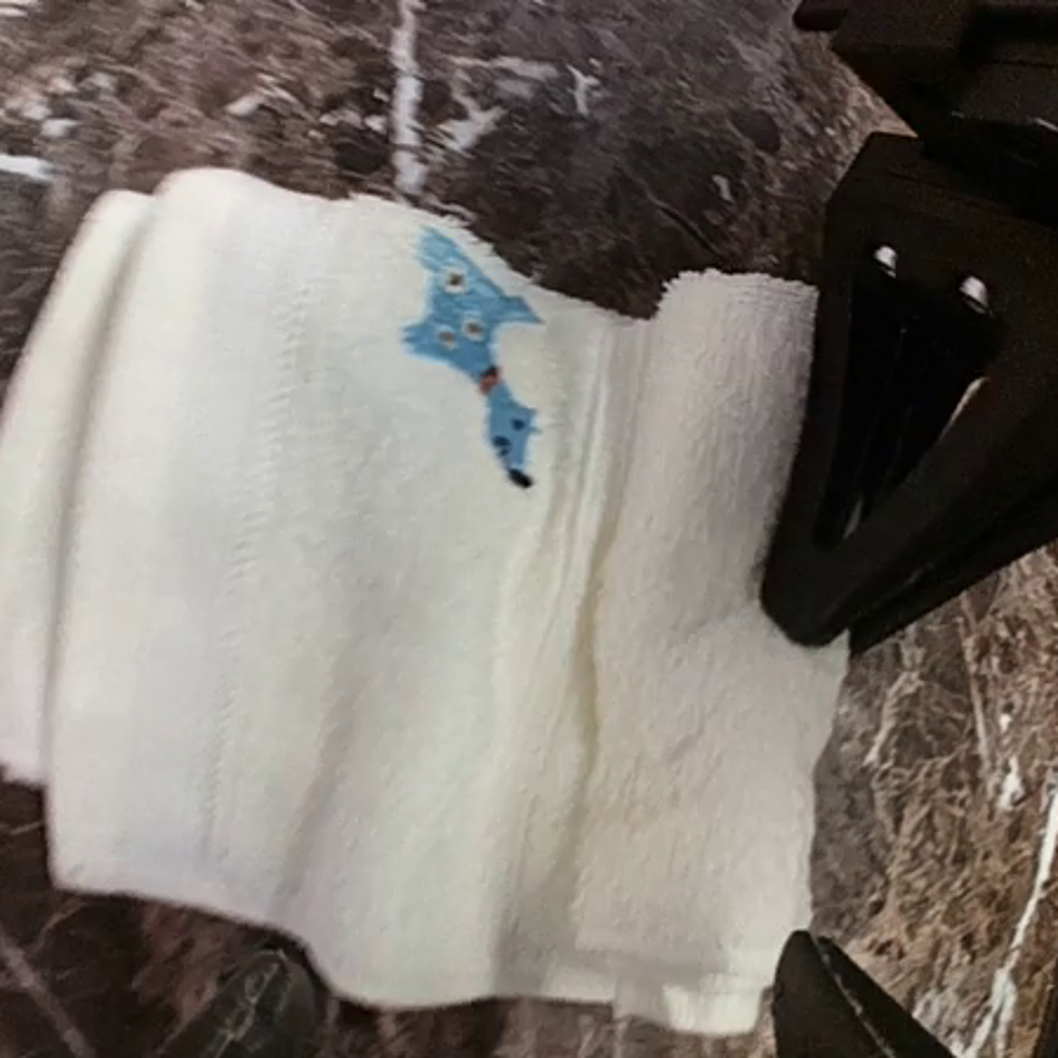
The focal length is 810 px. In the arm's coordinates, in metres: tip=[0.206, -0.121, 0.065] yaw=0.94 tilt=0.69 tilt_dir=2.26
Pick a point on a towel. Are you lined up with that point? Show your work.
Towel: at (366, 639)
Where the gripper would land if it went straight down: (503, 933)
Gap right in the image: about -0.022 m
Gap up in the image: about 0.049 m
Image right, in the arm's axes = (cos(yaw), sin(yaw)) = (cos(0.94), sin(0.94)) = (0.590, 0.808)
Image up, in the arm's axes = (-sin(yaw), cos(yaw)) = (-0.808, 0.590)
Move = gap right * image right + gap up * image up = -0.022 * (0.590, 0.808) + 0.049 * (-0.808, 0.590) = (-0.053, 0.011) m
Goal = tip + move = (0.206, -0.121) + (-0.053, 0.011) = (0.153, -0.110) m
Length of the move = sqrt((-0.053)^2 + 0.011^2) = 0.054 m
Lined up (within 0.02 m)? 0.054 >= 0.02, so no
